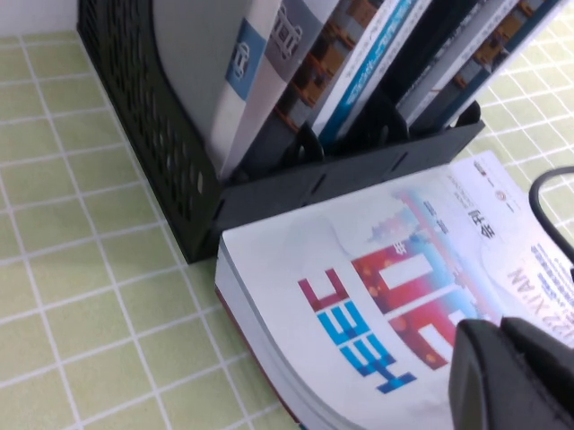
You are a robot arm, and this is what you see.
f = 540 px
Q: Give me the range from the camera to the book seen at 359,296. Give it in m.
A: 0.410 m
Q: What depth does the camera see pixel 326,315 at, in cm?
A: 39.0 cm
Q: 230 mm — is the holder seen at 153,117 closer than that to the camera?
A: No
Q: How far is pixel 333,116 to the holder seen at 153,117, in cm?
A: 13.7 cm
